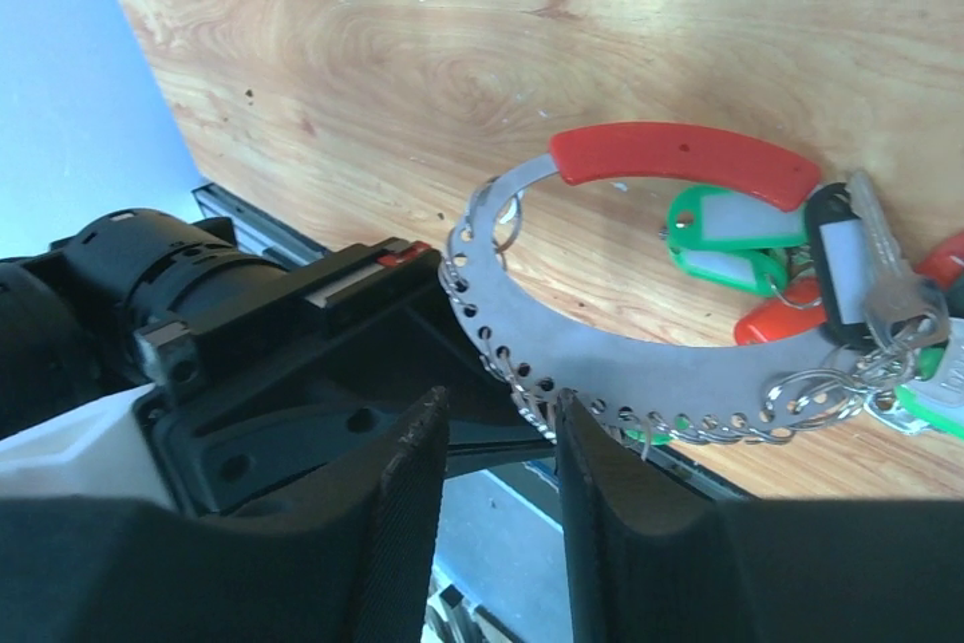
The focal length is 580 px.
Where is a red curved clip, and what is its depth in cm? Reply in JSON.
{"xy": [615, 150], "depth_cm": 16.7}
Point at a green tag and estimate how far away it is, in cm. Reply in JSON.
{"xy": [720, 220], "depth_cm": 18.5}
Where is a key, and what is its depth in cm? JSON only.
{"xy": [903, 302], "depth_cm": 14.5}
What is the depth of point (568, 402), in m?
0.125
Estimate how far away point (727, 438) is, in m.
0.157
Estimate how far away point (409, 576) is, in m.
0.091
